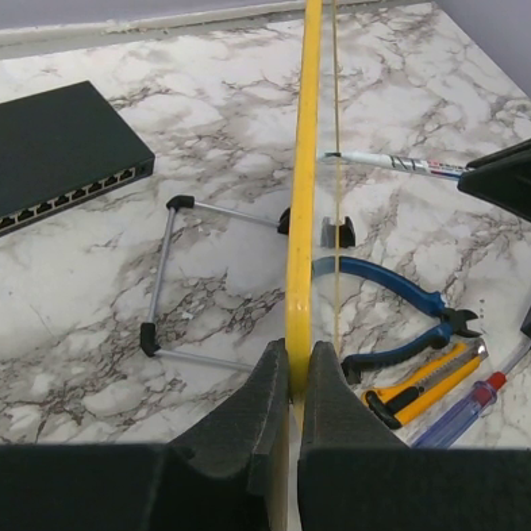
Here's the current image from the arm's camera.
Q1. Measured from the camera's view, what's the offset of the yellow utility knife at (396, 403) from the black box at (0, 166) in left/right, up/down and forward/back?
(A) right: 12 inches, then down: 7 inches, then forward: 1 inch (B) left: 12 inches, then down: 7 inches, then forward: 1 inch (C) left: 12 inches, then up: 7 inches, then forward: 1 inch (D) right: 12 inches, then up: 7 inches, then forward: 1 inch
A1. A

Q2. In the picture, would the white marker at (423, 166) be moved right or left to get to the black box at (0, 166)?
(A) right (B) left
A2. B

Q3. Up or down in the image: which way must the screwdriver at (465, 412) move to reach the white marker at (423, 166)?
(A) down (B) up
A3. B

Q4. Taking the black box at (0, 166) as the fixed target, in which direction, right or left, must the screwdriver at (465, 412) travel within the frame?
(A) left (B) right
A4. A

